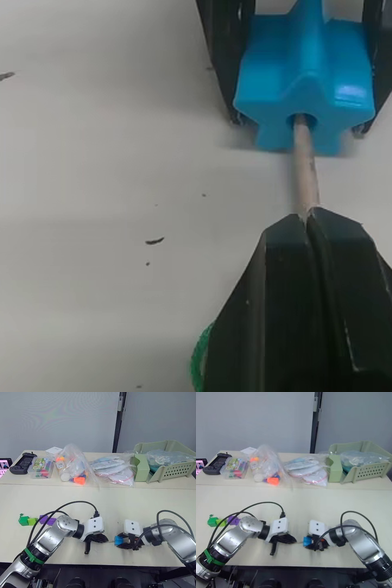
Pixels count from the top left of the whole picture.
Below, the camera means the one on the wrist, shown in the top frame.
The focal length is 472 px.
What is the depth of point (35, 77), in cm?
13.6
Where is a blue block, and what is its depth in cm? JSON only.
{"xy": [303, 70], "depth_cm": 10.7}
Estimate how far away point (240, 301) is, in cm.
7.1
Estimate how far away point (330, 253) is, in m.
0.071
